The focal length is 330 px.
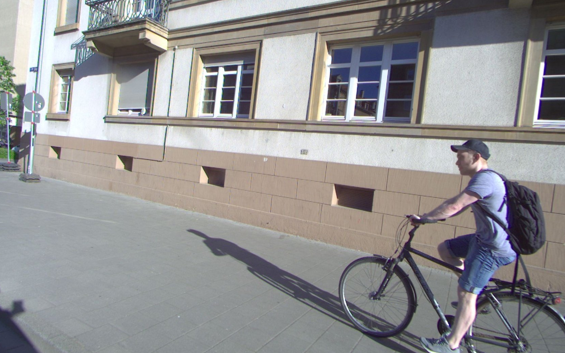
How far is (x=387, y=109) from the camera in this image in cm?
664

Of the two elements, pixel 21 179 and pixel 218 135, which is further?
pixel 21 179

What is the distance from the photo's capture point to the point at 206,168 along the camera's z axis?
870cm

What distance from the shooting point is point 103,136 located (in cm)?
1077

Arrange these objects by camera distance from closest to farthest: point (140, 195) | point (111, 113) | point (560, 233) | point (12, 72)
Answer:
point (560, 233), point (140, 195), point (111, 113), point (12, 72)

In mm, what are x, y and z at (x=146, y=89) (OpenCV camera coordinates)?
(-4160, -2577, 10092)

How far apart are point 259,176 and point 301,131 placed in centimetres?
139

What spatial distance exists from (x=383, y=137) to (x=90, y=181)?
9.55 meters

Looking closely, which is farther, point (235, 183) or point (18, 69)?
point (18, 69)

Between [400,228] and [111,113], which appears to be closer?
[400,228]

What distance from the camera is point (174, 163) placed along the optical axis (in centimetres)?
906

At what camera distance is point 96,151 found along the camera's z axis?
1088 centimetres

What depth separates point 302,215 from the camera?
23.3 ft

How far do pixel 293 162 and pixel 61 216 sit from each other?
479cm

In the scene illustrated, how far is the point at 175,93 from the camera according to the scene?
30.2 feet

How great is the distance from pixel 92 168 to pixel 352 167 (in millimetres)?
8903

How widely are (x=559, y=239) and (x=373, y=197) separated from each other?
4342 millimetres

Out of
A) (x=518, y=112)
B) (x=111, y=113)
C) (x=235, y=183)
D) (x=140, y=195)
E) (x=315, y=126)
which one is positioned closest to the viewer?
(x=518, y=112)

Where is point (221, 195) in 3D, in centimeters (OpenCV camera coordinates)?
(-150, 46, 820)

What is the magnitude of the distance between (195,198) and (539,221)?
7.41m

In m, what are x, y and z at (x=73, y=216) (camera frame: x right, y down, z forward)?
(-4.27, 0.78, 6.65)

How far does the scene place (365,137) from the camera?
6531 millimetres

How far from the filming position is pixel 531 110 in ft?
17.5
